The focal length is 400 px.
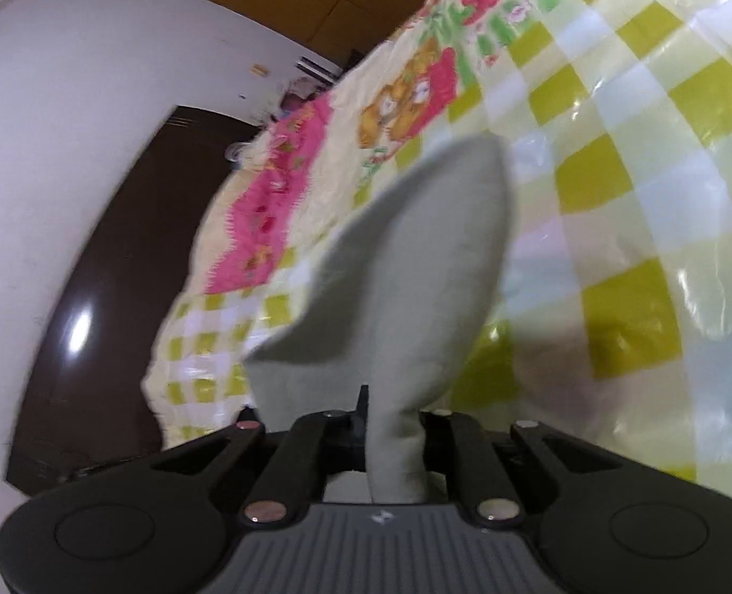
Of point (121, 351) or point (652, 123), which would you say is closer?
point (652, 123)

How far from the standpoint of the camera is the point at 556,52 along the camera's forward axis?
300mm

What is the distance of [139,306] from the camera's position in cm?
112.0

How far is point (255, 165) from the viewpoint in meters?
1.23

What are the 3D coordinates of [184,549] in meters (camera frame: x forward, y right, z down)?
(0.045, -0.027, 0.037)

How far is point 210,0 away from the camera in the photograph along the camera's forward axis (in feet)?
5.89

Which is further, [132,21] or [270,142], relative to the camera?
[132,21]

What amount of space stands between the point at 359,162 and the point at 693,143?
0.64 metres

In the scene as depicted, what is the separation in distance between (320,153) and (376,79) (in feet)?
0.81

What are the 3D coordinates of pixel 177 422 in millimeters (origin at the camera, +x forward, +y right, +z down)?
(888, -483, 316)

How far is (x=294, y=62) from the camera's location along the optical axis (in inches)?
78.44

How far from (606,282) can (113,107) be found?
184.9 cm

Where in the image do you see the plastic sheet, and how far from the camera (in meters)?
(706, 285), 0.143 meters

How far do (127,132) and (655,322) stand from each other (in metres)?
1.77

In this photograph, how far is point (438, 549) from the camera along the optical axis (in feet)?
0.16

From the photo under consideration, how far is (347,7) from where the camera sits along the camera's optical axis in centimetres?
179.6

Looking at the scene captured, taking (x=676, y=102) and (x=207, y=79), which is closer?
(x=676, y=102)

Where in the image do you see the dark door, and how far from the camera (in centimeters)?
[76,327], 101.0 centimeters

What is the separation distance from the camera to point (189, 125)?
4.655 ft
